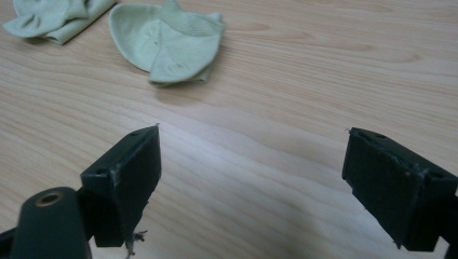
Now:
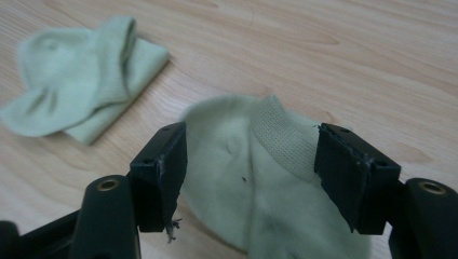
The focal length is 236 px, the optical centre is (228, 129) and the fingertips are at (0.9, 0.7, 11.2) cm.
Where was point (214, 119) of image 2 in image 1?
[140, 19]
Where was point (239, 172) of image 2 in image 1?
[153, 41]
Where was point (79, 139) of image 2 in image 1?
[56, 38]
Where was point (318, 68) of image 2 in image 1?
out of view
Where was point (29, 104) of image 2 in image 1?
[23, 22]
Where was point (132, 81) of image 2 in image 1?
[90, 8]
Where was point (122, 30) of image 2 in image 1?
out of view
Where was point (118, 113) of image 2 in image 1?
[82, 27]
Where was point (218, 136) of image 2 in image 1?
[144, 29]
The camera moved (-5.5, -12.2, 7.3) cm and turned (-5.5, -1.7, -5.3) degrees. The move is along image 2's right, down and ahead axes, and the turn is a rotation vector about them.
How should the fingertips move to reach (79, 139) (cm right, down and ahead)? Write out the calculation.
Same point in image 1: (56, 38)
Lens distortion: small
With the camera's turn undone = (56, 38) rotated by (5.5, 1.7, 5.3) degrees = (69, -3)
Shift in y = -3 - 139 = -142 px
Pixels from centre = -3 - 129 = -132 px
Depth = (focal length * move down - pixels from centre * move ahead) / shift = (236 * (-12.2) - (-132) * 7.3) / (-142) = (-2879.2 - (-963.6)) / (-142) = -1915.6 / (-142) = 13.5 cm
Right of the camera = (x - centre x) * depth / focal length = (79 - 228) * 13.5 / 236 = -8.5 cm
Down from the camera = (y - centre y) * depth / focal length = (139 - 129) * 13.5 / 236 = 0.6 cm
Offset = (right, down, depth) - fingertips = (-8.5, 0.6, 13.5) - (0.9, 0.7, 11.2) = (-9.4, -0.1, 2.3) cm
Between the fingers? no
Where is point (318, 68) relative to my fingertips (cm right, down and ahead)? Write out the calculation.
Same point in image 1: out of view, so can't triangulate
Depth: about 15.9 cm
Right of the camera = (x - centre x) * depth / focal length = (318 - 228) * 15.9 / 236 = 6.1 cm
Down from the camera = (y - centre y) * depth / focal length = (68 - 129) * 15.9 / 236 = -4.1 cm
Offset = (right, down, depth) - fingertips = (6.1, -4.1, 15.9) - (0.9, 0.7, 11.2) = (5.2, -4.8, 4.7) cm
Between the fingers? no
